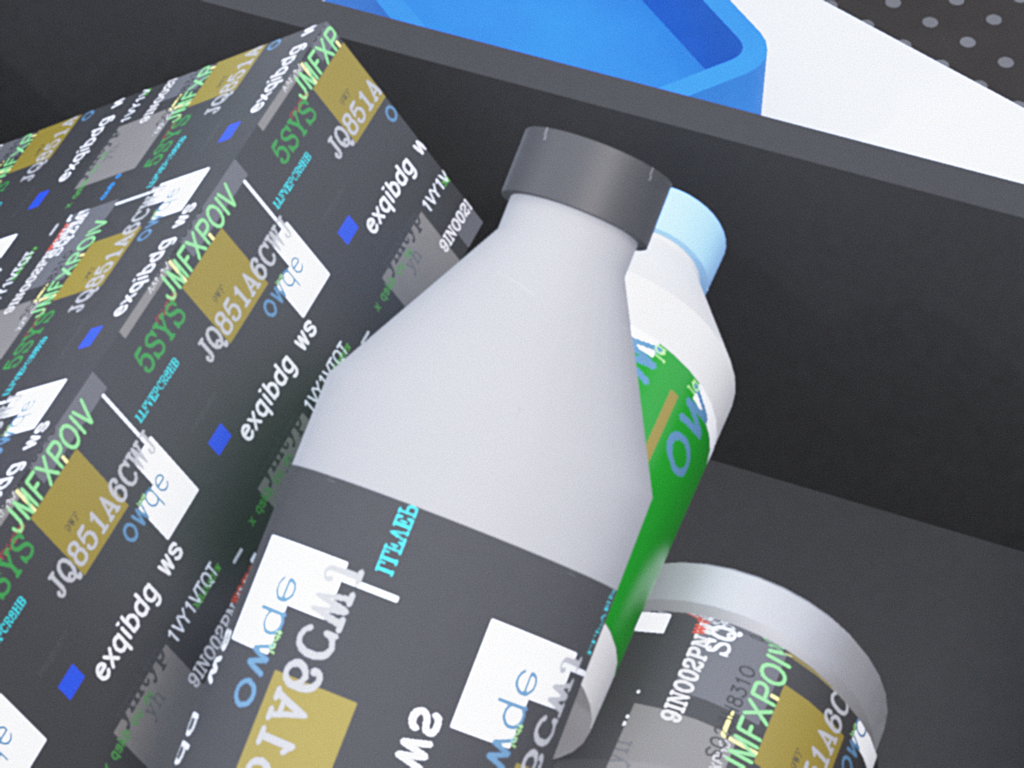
Check if the bottle located at [456, 503] is closer to camera than the spot at pixel [125, 282]. Reply YES or NO.
YES
What depth does the camera see the spot at pixel [896, 550] at? Tell me briefly.
71 cm or so.
What distance separates the spot at pixel [194, 65] from the camera? Tell me briefly.
70 cm.
